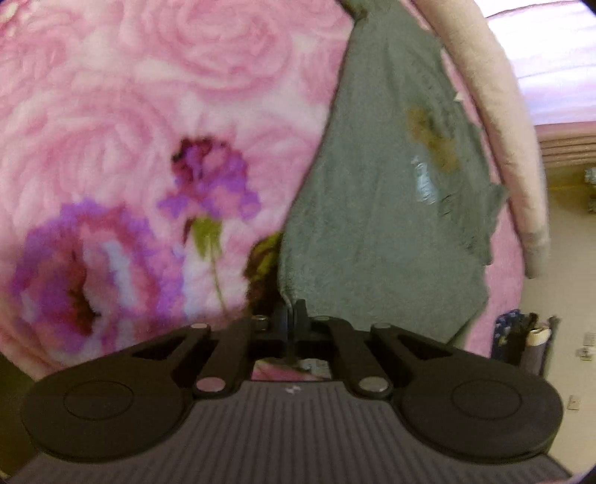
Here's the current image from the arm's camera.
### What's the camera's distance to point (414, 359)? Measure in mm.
69 millimetres

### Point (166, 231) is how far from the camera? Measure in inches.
5.3 inches

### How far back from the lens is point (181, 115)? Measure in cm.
14.0 centimetres

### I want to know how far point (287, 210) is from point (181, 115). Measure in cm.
9.0 centimetres

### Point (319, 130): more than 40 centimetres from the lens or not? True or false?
False

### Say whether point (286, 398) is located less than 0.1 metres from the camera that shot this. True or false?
True

